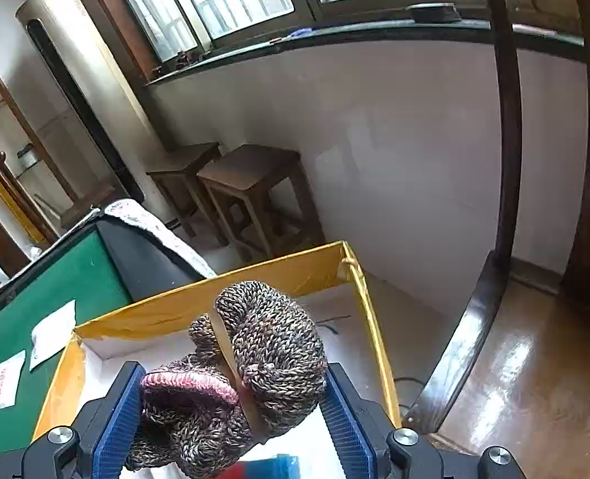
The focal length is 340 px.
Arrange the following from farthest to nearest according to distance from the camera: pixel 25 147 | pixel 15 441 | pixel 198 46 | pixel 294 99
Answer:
1. pixel 25 147
2. pixel 198 46
3. pixel 294 99
4. pixel 15 441

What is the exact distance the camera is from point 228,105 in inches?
50.91

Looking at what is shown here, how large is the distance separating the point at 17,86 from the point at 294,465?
7.601ft

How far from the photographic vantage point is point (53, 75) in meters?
1.37

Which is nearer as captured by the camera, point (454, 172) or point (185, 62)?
point (454, 172)

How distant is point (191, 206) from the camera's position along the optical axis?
1781 millimetres

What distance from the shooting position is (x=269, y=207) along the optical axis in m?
1.31

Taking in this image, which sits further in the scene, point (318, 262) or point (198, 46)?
point (198, 46)

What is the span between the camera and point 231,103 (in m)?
1.27

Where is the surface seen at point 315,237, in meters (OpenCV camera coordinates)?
(0.083, -0.008, 1.402)

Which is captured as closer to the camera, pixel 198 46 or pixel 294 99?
pixel 294 99

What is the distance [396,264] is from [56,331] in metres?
1.01

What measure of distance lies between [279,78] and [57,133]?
1581mm

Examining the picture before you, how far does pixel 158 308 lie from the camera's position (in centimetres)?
22.2

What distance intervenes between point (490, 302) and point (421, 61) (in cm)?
46.2

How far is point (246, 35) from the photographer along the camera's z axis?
1.12 metres

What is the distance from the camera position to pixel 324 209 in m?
1.28

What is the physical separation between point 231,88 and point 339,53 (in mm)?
582

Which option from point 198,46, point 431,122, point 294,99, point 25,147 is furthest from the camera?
point 25,147

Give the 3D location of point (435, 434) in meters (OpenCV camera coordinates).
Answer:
(0.198, 0.242, 0.373)

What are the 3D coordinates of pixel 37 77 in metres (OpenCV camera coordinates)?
(-1.465, -1.067, 1.478)

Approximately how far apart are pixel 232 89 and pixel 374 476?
1.30 metres

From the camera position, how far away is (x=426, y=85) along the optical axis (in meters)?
0.63
